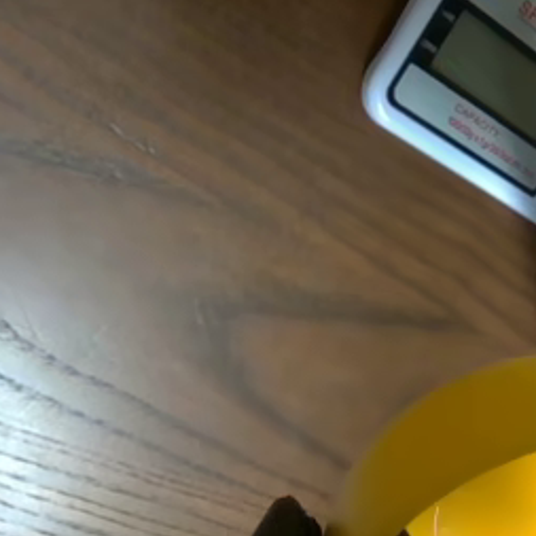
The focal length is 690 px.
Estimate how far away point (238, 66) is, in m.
0.215
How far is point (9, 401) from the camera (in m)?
0.228
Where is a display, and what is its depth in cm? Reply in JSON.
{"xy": [481, 62], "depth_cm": 21.8}
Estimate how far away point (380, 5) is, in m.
0.221
